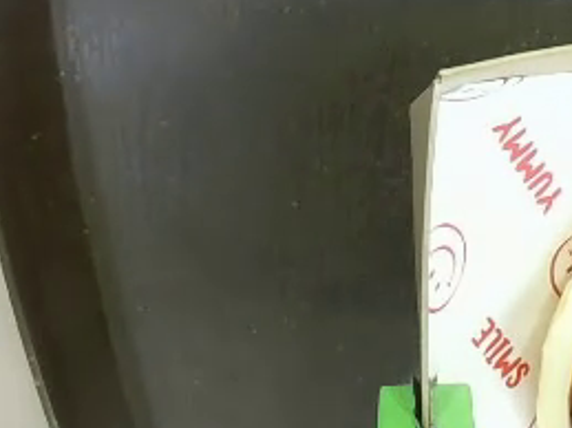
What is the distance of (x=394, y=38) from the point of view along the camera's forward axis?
215 millimetres

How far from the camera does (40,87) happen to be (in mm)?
223

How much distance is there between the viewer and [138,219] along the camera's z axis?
9.44 inches

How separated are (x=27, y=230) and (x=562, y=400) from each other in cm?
15.2

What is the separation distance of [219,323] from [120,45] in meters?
0.089

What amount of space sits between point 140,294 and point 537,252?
13.6 centimetres

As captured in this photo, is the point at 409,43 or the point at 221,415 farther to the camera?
the point at 221,415

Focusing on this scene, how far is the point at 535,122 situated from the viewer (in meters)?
0.148

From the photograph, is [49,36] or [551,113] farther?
[49,36]

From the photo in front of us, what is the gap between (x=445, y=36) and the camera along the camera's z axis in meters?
0.213

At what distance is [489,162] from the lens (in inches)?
5.83

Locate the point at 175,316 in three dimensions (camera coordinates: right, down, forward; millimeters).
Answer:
(-35, 32, 249)

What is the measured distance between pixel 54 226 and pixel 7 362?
6.4cm

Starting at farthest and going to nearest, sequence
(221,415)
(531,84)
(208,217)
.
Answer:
(221,415) > (208,217) > (531,84)

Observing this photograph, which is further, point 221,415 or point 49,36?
point 221,415

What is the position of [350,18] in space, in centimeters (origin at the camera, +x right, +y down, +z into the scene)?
(1.7, -5.4, 21.5)

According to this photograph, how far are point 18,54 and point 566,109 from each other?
5.85 inches

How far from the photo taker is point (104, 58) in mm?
225

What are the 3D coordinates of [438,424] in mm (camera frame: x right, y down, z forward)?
(25, 36, 130)

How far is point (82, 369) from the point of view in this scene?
245 mm

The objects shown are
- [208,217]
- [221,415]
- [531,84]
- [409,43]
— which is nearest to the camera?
[531,84]

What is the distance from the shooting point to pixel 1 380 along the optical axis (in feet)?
0.878

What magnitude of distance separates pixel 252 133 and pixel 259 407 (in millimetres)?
91
